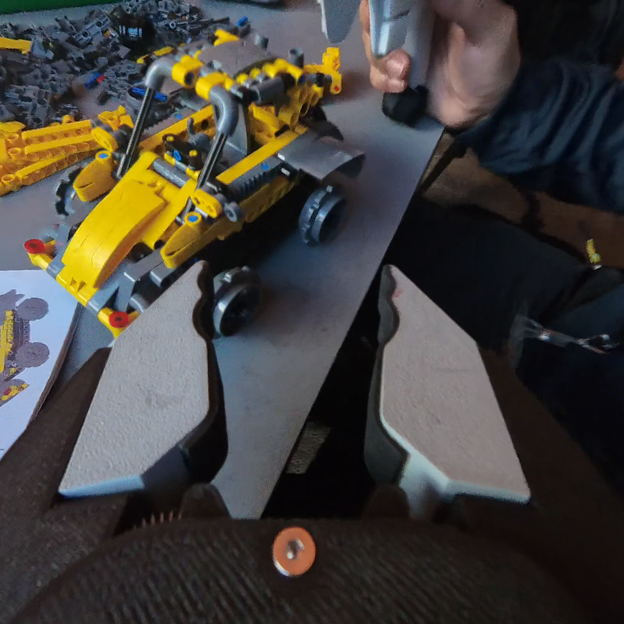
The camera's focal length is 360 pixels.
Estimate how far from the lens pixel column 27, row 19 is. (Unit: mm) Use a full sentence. Pixel column 27, row 19 appears at a camera distance of 348 millimeters.
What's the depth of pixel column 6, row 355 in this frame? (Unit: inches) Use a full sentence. Measured from the camera, pixel column 6, row 355 is 6.6 inches away.
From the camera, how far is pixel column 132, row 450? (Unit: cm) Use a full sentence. The estimated depth of pixel column 132, row 450 from the camera is 6.6 centimeters.
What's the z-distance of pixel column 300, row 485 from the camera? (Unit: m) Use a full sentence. Relative to the camera, pixel column 300, row 485 sits at a depth of 0.167 meters.
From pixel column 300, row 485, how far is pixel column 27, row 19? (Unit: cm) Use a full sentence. Measured point to point, pixel column 300, row 485 and pixel column 27, row 19 are 50.9 centimeters apart.
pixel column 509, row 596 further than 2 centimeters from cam Yep
